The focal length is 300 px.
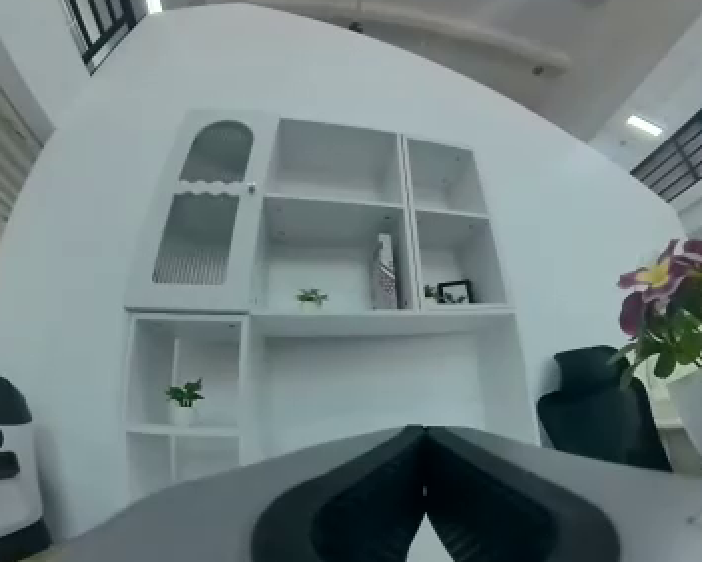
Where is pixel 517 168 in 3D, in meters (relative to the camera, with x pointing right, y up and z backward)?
(0.815, 0.580, -1.305)

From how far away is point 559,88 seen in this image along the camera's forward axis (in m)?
3.994

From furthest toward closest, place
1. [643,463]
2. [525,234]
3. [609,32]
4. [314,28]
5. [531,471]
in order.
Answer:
[609,32], [314,28], [525,234], [643,463], [531,471]

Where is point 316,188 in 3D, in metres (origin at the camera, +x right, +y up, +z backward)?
(-0.133, 0.338, -1.092)

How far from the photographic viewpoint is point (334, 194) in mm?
1092

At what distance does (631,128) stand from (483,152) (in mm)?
4755

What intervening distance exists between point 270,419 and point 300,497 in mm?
898

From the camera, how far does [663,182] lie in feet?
8.862

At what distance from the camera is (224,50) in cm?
148.4

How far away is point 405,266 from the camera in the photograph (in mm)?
798

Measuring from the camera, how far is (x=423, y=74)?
5.073ft

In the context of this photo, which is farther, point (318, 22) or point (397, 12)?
point (397, 12)

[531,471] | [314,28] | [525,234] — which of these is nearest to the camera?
[531,471]

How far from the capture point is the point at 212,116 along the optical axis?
856mm

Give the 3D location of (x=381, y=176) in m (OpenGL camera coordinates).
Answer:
(0.109, 0.399, -1.109)

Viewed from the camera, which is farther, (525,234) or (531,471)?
(525,234)

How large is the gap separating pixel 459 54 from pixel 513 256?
4.399m

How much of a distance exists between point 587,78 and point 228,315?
6.227 m

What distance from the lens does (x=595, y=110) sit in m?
3.631

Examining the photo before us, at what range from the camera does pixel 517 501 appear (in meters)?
0.055

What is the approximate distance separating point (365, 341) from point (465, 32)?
4.855 m

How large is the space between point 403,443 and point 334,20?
4958 millimetres

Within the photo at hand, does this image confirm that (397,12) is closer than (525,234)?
No
